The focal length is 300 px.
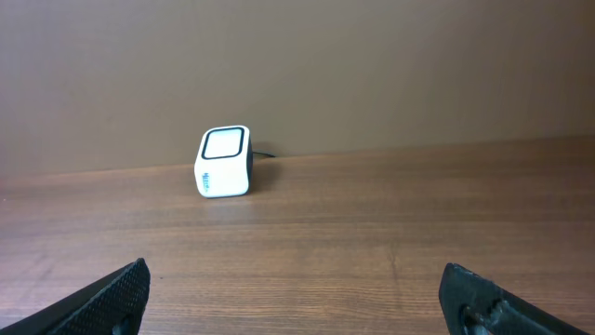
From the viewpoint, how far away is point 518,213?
1.277ft

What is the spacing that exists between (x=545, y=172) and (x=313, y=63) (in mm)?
419

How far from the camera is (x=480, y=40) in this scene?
51.3 centimetres

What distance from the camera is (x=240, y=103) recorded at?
60.3 centimetres

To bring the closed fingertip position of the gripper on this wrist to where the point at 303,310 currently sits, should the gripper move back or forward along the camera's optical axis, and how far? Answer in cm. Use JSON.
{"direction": "forward", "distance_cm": 20.4}

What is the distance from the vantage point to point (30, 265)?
1.356 ft

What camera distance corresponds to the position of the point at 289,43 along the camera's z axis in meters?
0.544

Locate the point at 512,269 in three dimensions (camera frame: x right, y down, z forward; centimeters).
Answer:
(22.8, 10.8, 31.2)

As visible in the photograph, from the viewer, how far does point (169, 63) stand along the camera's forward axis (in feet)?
1.902

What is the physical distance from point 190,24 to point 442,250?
543 mm

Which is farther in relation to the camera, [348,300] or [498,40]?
[498,40]

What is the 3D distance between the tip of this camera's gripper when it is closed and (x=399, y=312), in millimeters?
238

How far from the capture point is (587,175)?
17.65 inches

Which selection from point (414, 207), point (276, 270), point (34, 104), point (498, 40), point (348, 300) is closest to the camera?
point (348, 300)

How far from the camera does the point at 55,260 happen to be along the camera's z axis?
0.418 metres

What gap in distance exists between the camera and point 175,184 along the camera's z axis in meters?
0.587

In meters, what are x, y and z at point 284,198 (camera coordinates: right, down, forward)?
(-0.018, 0.053, 0.493)

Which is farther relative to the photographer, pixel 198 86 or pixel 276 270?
pixel 198 86

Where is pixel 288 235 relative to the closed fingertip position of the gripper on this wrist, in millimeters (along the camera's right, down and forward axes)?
(-8, 58, 310)

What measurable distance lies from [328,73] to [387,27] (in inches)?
4.94

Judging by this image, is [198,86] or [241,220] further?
[198,86]

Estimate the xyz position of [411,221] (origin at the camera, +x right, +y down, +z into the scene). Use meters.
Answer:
(0.156, 0.073, 0.403)

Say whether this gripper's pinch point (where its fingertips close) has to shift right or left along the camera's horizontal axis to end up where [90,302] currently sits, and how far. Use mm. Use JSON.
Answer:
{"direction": "left", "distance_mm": 47}

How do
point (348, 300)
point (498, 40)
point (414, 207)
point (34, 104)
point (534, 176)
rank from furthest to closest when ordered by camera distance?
1. point (34, 104)
2. point (498, 40)
3. point (534, 176)
4. point (414, 207)
5. point (348, 300)

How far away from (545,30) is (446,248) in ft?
1.403

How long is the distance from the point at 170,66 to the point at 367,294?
529 millimetres

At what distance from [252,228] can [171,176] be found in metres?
0.280
